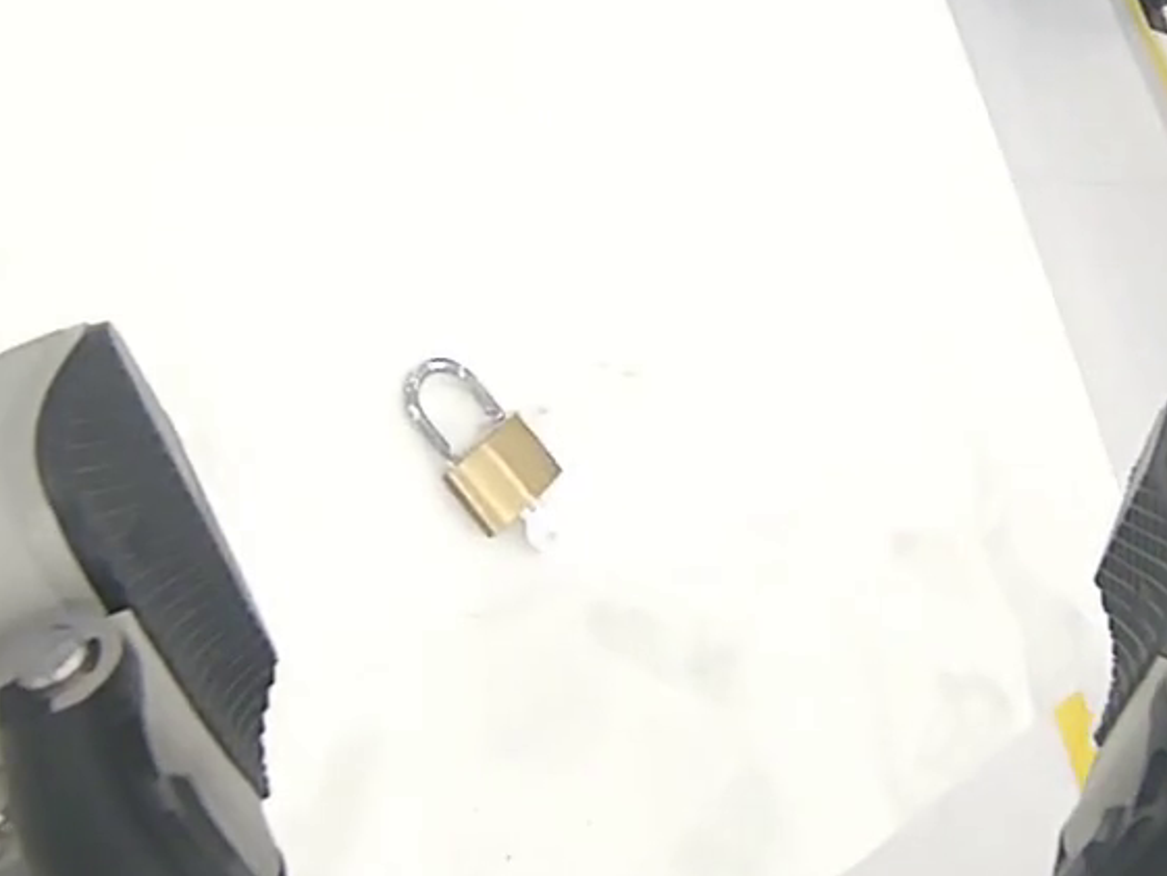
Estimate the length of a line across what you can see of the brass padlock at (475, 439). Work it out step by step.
True size ≈ 7.8 cm
Endpoints: (417, 366), (530, 508)
Size in pixels = √((530 - 417)² + (508 - 366)²) = 181 px
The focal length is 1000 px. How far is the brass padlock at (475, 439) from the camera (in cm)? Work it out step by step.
Distance from the camera = focal length · true size / size in pixels = 1000 · 7.8 / 181 = 43.1 cm
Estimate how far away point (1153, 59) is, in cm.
301.7
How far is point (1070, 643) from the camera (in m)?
0.68
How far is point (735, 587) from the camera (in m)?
0.50
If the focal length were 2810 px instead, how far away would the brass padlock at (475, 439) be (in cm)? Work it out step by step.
Distance from the camera = focal length · true size / size in pixels = 2810 · 7.8 / 181 = 121.1 cm
